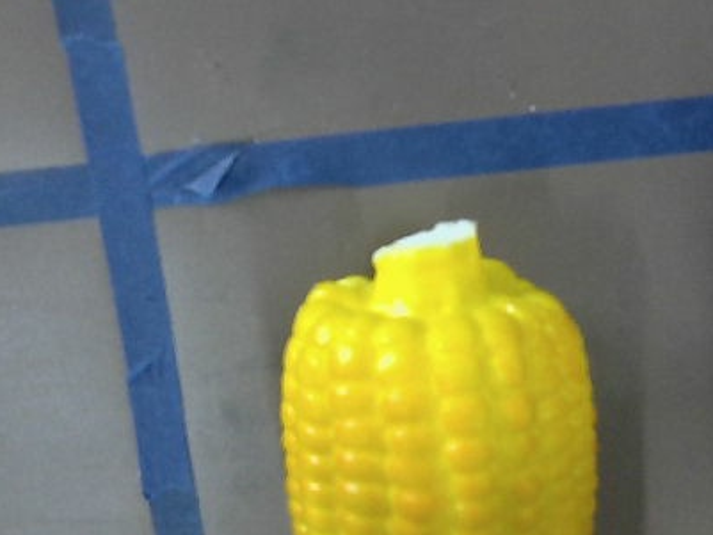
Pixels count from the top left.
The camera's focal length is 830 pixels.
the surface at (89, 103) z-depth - 6.0 inches
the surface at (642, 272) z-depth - 6.0 inches
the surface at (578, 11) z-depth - 5.7 inches
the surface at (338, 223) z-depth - 6.1 inches
